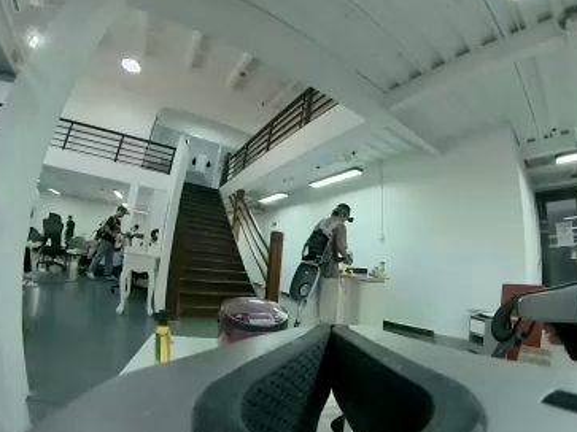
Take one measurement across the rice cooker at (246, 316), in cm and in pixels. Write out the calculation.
Actual size ≈ 23.6 cm
Edges: (218, 324), (282, 308)
Apparent size = sqrt((282 - 218)^2 + (324 - 308)^2) = 66 px
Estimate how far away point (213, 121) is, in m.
7.14
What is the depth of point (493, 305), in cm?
222.8
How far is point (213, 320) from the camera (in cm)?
276.6
